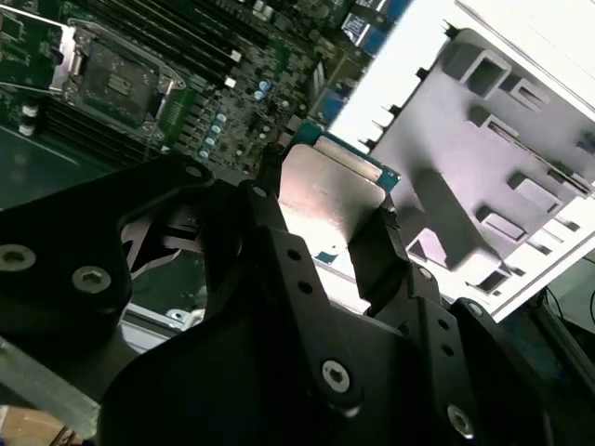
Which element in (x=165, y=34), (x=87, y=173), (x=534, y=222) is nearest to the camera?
(x=165, y=34)

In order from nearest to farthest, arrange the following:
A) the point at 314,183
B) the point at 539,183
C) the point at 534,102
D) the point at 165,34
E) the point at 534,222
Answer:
the point at 314,183 → the point at 165,34 → the point at 534,102 → the point at 539,183 → the point at 534,222

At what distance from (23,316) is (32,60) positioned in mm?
357

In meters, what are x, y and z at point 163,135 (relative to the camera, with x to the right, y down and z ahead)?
(-0.126, -0.082, 0.350)

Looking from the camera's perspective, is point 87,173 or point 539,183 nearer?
point 87,173

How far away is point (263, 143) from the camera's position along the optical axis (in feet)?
1.154

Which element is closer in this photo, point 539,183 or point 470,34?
point 470,34

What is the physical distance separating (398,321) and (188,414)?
0.211 ft

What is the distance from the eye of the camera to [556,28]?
0.310 metres

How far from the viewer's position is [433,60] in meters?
0.326

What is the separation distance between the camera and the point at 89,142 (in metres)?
0.354

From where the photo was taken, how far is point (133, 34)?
302 mm

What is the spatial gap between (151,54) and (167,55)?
14 millimetres

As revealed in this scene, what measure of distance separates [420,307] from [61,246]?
0.271 ft

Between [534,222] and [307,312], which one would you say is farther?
[534,222]

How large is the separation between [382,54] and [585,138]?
304 mm

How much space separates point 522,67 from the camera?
0.323 m

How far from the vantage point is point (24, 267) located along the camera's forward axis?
0.194 ft

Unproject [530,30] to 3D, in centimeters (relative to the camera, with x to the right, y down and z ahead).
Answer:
(20.0, -16.3, 31.0)

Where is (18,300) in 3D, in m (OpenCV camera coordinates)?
(-0.042, 0.012, 0.055)

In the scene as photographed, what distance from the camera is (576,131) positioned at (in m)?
0.351

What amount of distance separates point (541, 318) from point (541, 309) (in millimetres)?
41

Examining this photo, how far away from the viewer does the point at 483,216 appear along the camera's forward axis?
1.304 ft
